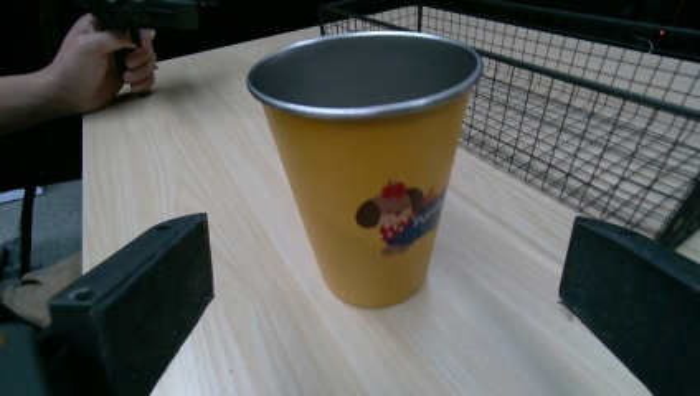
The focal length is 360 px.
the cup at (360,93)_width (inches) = 2.7
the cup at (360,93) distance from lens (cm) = 18.0
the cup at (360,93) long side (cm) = 10.9
